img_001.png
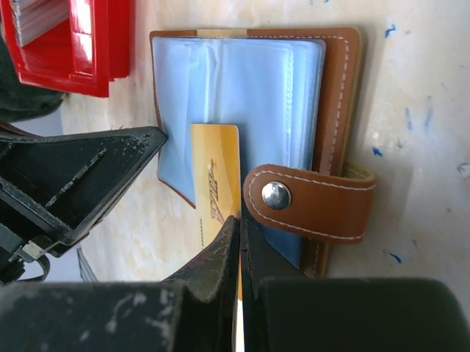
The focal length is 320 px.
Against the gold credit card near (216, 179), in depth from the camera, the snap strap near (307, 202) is closer.
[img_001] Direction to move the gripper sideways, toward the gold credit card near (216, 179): left.
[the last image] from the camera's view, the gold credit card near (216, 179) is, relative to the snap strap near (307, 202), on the left.
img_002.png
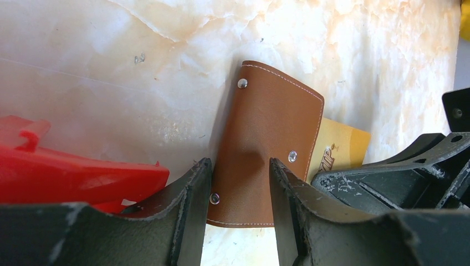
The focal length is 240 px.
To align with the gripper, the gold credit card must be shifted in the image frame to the left.
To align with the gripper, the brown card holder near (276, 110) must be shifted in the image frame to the left.
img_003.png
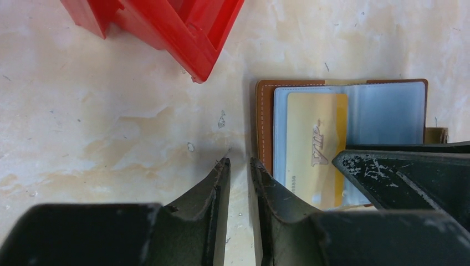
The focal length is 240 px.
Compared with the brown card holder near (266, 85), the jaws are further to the left in the image.
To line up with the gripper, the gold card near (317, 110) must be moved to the left in this image.
